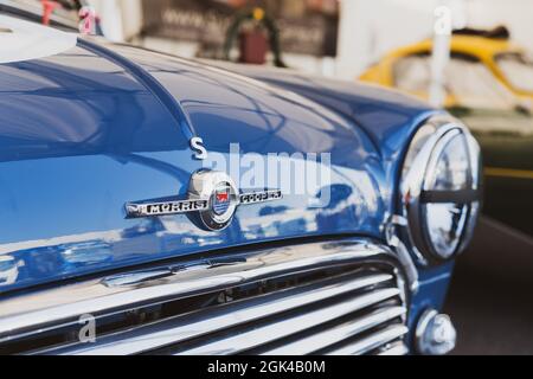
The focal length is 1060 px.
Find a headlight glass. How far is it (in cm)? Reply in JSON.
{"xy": [441, 188], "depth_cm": 135.3}
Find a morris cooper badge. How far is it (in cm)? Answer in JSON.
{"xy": [205, 200], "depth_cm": 109.3}
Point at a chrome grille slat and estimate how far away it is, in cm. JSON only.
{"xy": [217, 319], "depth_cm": 111.3}
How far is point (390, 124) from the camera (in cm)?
138.9
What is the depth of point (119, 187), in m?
1.04
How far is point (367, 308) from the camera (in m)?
1.30
